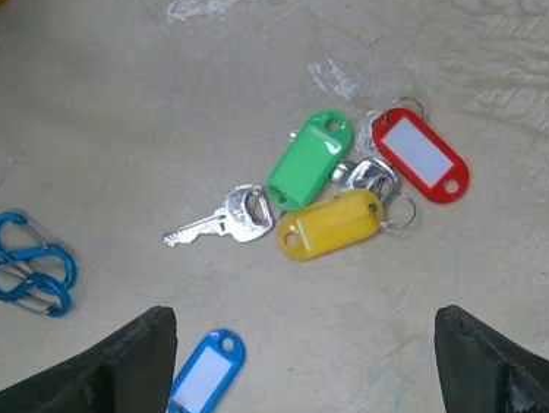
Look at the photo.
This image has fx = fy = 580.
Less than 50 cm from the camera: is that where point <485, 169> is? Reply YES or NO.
YES
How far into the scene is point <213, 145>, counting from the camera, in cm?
approx. 27.2 cm
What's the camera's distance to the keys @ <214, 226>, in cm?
approx. 26.8 cm
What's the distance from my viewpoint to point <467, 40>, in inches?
approx. 9.9 in
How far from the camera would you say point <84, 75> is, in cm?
approx. 29.0 cm
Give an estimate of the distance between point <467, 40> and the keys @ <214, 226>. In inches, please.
approx. 5.5 in
